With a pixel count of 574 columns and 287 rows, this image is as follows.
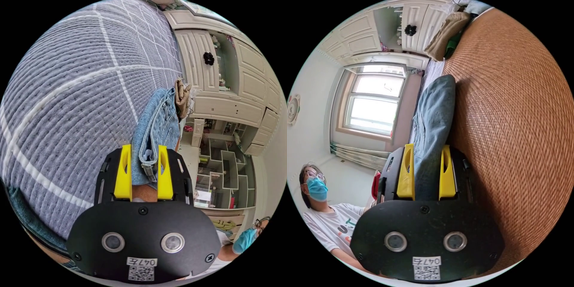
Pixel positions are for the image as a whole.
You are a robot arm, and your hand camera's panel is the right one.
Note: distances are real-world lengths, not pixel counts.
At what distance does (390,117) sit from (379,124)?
0.355m

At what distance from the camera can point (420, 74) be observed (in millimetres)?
1599

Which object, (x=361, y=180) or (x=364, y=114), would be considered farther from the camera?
(x=364, y=114)

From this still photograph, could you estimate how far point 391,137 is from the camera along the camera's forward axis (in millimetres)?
1946

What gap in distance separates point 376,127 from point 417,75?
69.63 inches

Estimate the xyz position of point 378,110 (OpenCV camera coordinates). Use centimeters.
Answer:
(-149.5, -99.6, 196.2)

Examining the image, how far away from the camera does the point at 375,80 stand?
1612 millimetres

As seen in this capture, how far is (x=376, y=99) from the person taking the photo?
1851 mm

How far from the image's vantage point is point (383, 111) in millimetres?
2003

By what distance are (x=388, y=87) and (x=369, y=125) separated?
119.0 centimetres

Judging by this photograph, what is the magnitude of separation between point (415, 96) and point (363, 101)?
163.0 cm

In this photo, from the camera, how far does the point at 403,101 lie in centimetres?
176.0

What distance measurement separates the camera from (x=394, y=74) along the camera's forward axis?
1601 millimetres

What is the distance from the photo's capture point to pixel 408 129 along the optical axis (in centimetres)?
193.9

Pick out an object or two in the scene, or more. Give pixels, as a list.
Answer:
- folded beige garment (447, 33)
- window (374, 98)
- white shirt (332, 221)
- skirt (434, 105)
- orange mat (514, 125)

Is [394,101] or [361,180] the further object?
[394,101]

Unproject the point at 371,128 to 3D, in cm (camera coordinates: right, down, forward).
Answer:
(-173.8, -51.2, 202.7)
